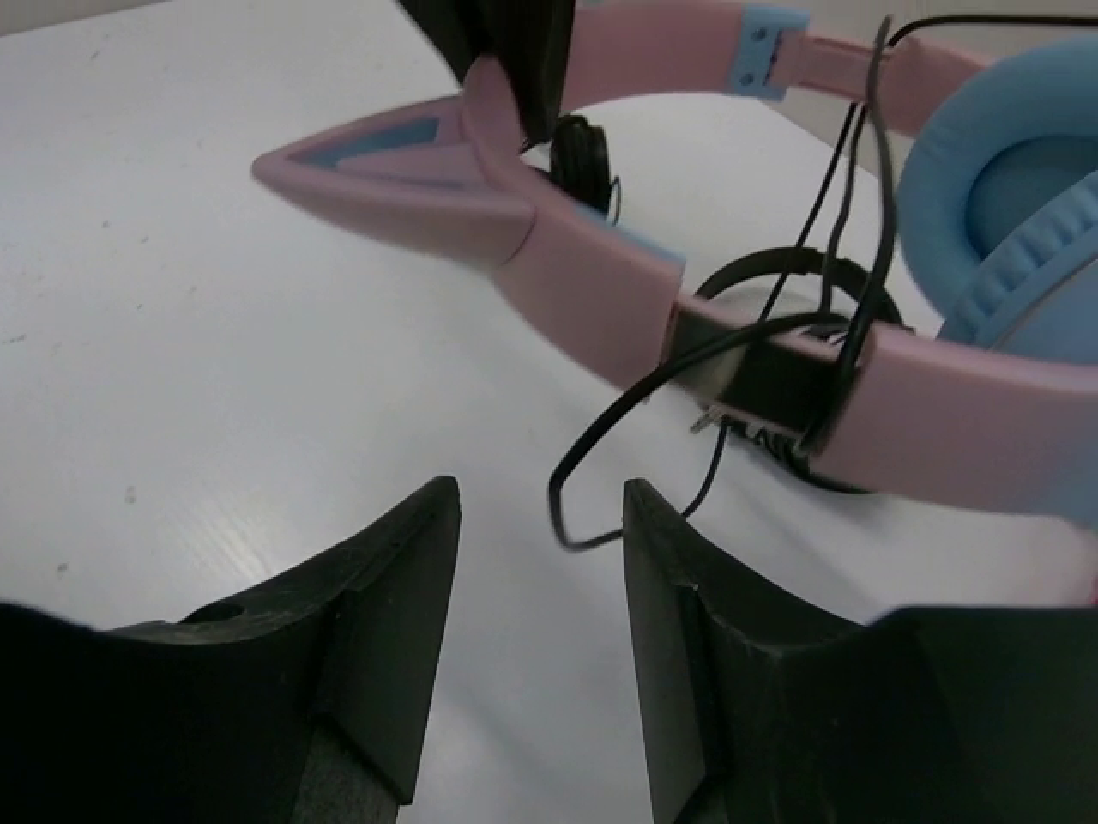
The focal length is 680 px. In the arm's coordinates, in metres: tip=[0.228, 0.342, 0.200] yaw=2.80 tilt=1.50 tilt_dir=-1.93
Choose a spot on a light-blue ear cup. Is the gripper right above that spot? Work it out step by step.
Light-blue ear cup: at (997, 196)
Going straight down, the gripper lands at: (485, 691)
Error right in the image ≈ 0.113 m
Error up in the image ≈ 0.074 m
Image right, in the arm's axes = (cos(yaw), sin(yaw)) = (cos(2.80), sin(2.80)) = (-0.942, 0.335)
Image up, in the arm's axes = (-sin(yaw), cos(yaw)) = (-0.335, -0.942)
Move = error right × image right + error up × image up = 0.113 × (-0.942, 0.335) + 0.074 × (-0.335, -0.942) = (-0.131, -0.032) m
Goal = tip + move = (0.228, 0.342) + (-0.131, -0.032) = (0.097, 0.310) m
Length of the move = √((-0.131)² + (-0.032)²) = 0.135 m
Lined up (within 0.02 m)? 0.135 ≥ 0.02, so no
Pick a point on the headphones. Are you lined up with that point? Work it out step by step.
Headphones: at (978, 419)
Going straight down, the gripper lands at: (485, 691)
Error right in the image ≈ 0.058 m
Error up in the image ≈ -0.016 m, ignoring height (the point only appears above the landing spot because of the viewpoint)
Image right, in the arm's axes = (cos(yaw), sin(yaw)) = (cos(2.80), sin(2.80)) = (-0.942, 0.335)
Image up, in the arm's axes = (-sin(yaw), cos(yaw)) = (-0.335, -0.942)
Move = error right × image right + error up × image up = 0.058 × (-0.942, 0.335) + (-0.016) × (-0.335, -0.942) = (-0.049, 0.035) m
Goal = tip + move = (0.228, 0.342) + (-0.049, 0.035) = (0.179, 0.377) m
Length of the move = √((-0.049)² + 0.035²) = 0.060 m
Lined up (within 0.02 m)? 0.060 ≥ 0.02, so no
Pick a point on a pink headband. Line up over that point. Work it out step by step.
Pink headband: at (433, 179)
Going straight down, the gripper lands at: (485, 691)
Error right in the image ≈ -0.027 m
Error up in the image ≈ 0.038 m
Image right, in the arm's axes = (cos(yaw), sin(yaw)) = (cos(2.80), sin(2.80)) = (-0.942, 0.335)
Image up, in the arm's axes = (-sin(yaw), cos(yaw)) = (-0.335, -0.942)
Move = error right × image right + error up × image up = -0.027 × (-0.942, 0.335) + 0.038 × (-0.335, -0.942) = (0.013, -0.045) m
Goal = tip + move = (0.228, 0.342) + (0.013, -0.045) = (0.241, 0.297) m
Length of the move = √(0.013² + (-0.045)²) = 0.047 m
Lined up to begin with (within 0.02 m)? 0.047 ≥ 0.02, so no
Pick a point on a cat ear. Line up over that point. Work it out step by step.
Cat ear: at (395, 175)
Going straight down, the gripper lands at: (485, 691)
Error right in the image ≈ -0.035 m
Error up in the image ≈ 0.039 m
Image right, in the arm's axes = (cos(yaw), sin(yaw)) = (cos(2.80), sin(2.80)) = (-0.942, 0.335)
Image up, in the arm's axes = (-sin(yaw), cos(yaw)) = (-0.335, -0.942)
Move = error right × image right + error up × image up = -0.035 × (-0.942, 0.335) + 0.039 × (-0.335, -0.942) = (0.020, -0.048) m
Goal = tip + move = (0.228, 0.342) + (0.020, -0.048) = (0.248, 0.294) m
Length of the move = √(0.020² + (-0.048)²) = 0.052 m
Lined up to begin with (within 0.02 m)? 0.052 ≥ 0.02, so no
